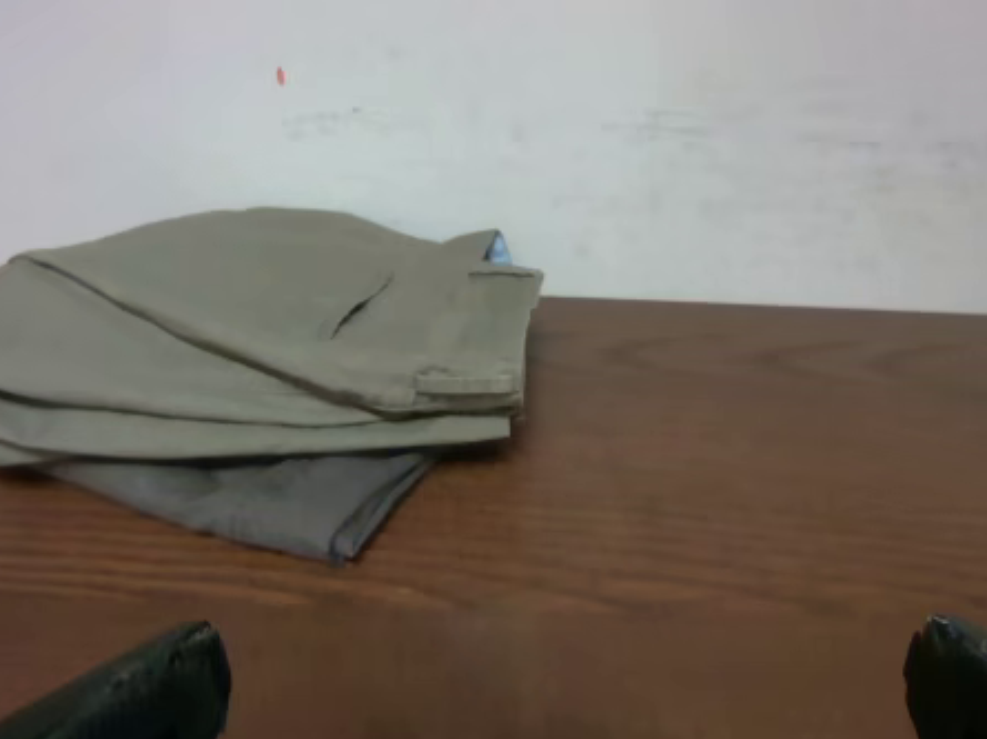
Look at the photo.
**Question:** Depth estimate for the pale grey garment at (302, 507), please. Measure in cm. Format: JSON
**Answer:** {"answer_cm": 33.6}

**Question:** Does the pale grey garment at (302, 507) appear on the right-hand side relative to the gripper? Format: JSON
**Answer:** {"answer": false}

